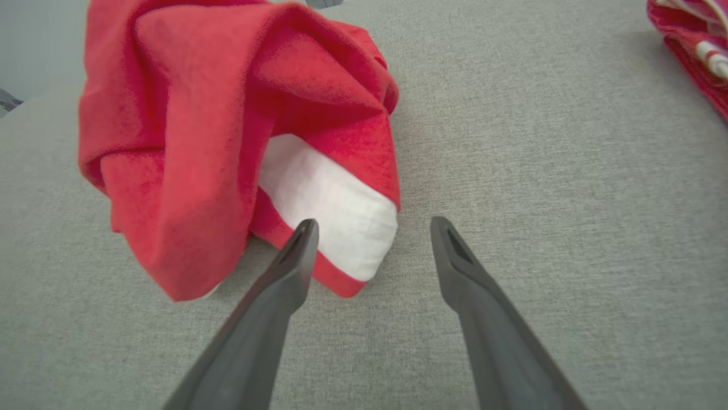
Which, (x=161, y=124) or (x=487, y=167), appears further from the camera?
(x=487, y=167)

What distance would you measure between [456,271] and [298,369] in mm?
103

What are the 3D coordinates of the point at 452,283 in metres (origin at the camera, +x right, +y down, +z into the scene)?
(0.027, 0.024, 0.084)

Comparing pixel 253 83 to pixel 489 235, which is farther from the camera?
pixel 489 235

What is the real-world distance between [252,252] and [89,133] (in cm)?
9.4

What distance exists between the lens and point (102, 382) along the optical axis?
0.518 ft

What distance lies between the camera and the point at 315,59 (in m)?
0.10

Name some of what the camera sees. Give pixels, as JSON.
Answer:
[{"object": "white band", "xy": [330, 216]}]

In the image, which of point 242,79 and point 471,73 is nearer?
point 242,79

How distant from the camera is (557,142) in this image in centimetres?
16.1

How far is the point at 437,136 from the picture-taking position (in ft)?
0.59

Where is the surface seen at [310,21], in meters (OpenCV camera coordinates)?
(-0.017, -0.061, 0.093)

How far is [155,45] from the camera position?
0.10 meters

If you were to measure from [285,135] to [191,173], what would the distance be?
4.6cm

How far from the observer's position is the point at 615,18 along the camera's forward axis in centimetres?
20.1

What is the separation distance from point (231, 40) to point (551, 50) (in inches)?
8.51

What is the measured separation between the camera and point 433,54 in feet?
0.71

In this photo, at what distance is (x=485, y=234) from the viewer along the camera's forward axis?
14.6cm
